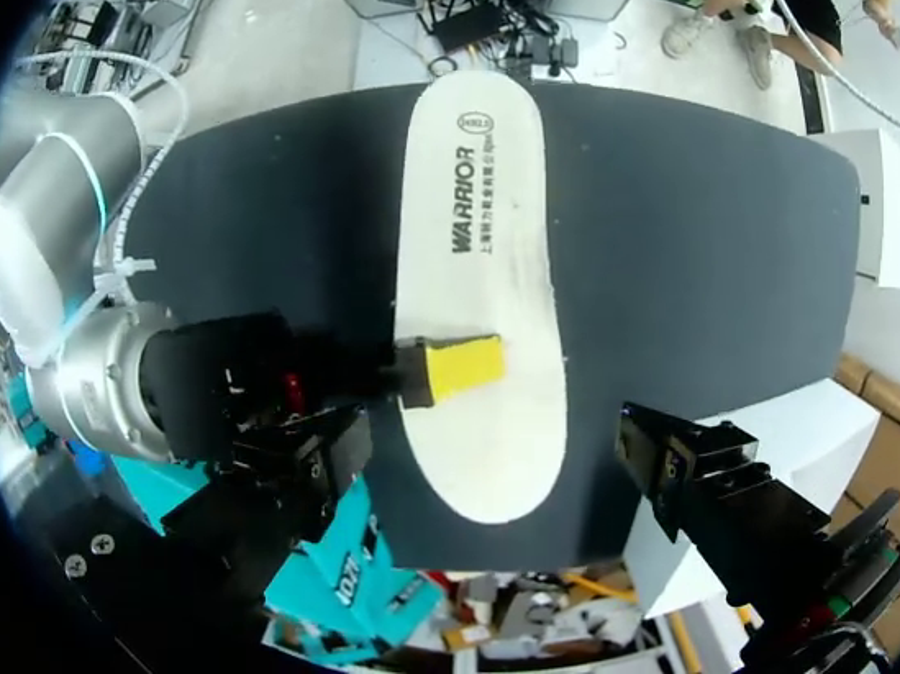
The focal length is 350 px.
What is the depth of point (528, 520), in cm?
40.1
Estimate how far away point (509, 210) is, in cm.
15.8
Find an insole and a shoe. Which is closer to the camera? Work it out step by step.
Insole: pixel (487, 445), depth ≈ 16.4 cm
Shoe: pixel (684, 33), depth ≈ 82.6 cm
Depths: 16.4 < 82.6
Closer to the camera: insole
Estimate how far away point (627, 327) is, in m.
0.336
